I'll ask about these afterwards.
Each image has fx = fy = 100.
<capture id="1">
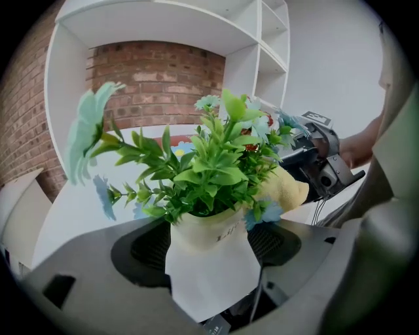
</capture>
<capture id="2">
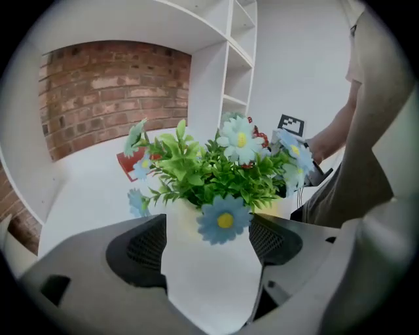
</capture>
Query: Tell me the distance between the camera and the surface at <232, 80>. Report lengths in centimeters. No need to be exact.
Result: 53 centimeters
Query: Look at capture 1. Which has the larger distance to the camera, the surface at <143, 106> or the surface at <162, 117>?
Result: the surface at <162, 117>
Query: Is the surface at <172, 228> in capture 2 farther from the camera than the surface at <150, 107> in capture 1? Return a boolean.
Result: false
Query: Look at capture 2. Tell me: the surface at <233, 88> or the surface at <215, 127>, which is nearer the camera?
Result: the surface at <215, 127>
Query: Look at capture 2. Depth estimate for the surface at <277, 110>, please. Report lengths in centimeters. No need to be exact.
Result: 67 centimeters
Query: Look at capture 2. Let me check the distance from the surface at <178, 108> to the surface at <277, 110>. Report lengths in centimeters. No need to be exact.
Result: 77 centimeters
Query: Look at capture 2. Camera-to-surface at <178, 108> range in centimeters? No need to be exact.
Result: 56 centimeters
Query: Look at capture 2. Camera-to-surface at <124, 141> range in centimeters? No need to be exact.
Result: 34 centimeters
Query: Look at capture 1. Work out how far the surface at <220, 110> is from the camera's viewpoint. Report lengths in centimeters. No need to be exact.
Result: 55 centimeters
